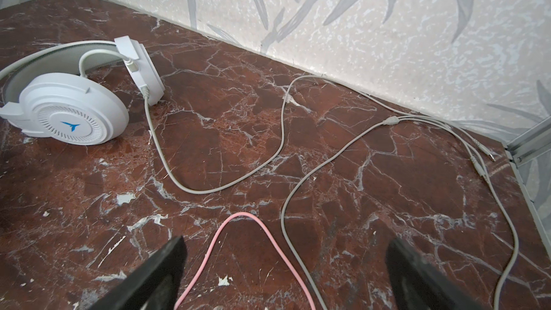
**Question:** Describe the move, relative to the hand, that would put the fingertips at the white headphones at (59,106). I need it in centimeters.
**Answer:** 24.9 cm left, 0.6 cm up and 15.8 cm forward.

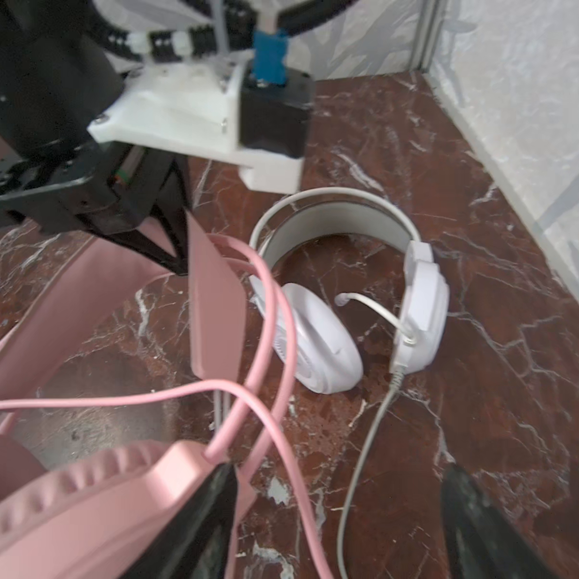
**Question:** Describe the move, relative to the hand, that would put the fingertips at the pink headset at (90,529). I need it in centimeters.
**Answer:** 6.6 cm left, 0.8 cm down and 0.8 cm back.

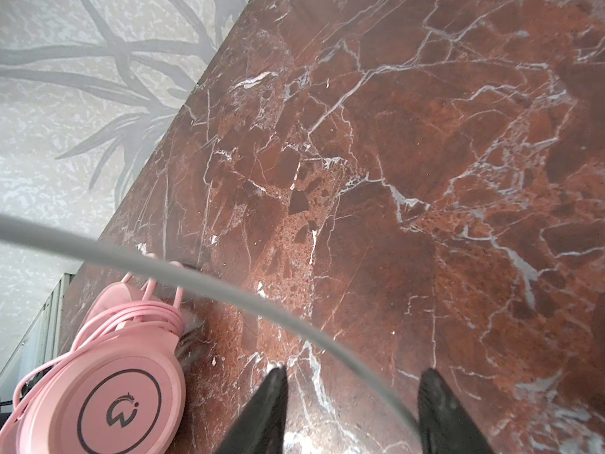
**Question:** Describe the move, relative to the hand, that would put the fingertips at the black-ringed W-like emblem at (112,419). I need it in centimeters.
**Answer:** 16.9 cm left, 14.2 cm down and 7.4 cm forward.

